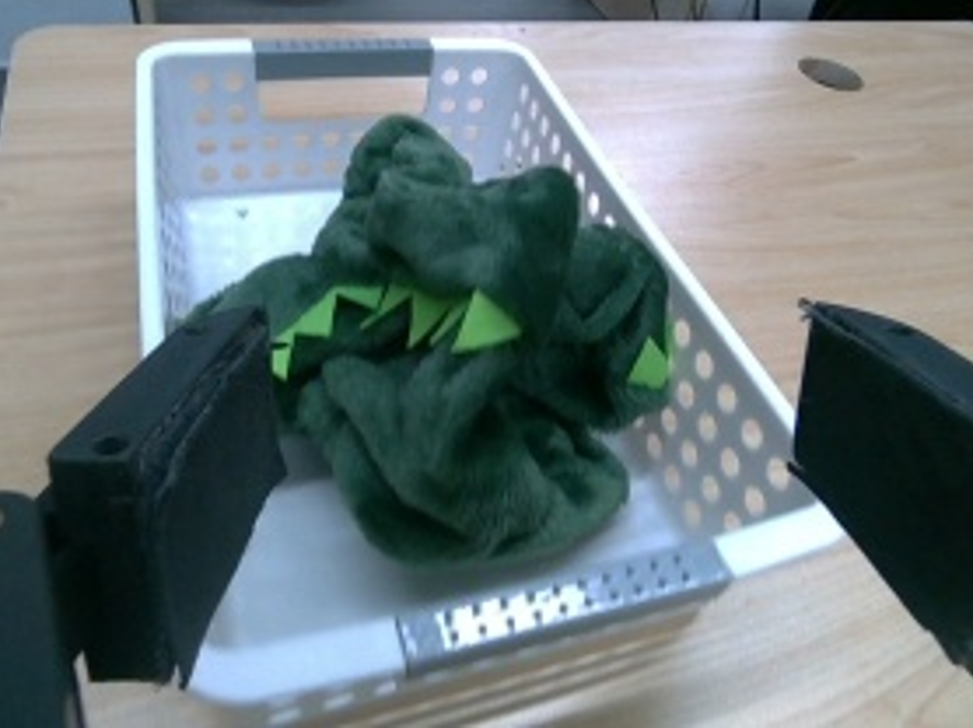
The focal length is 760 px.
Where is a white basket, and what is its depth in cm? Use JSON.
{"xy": [313, 614], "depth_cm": 23.1}
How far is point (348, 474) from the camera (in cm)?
21.9
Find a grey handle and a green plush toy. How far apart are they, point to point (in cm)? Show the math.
Grey handle: at (285, 57), depth ≈ 32.4 cm
Green plush toy: at (467, 313), depth ≈ 19.7 cm
Difference across the image ≈ 13.2 cm
Depth difference = 32.4 - 19.7 = 12.7 cm
Total distance = √(difference across the image² + depth difference²) = √(13.2² + 12.7²) = 18.3 cm
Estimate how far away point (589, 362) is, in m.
0.264
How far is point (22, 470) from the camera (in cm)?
25.1
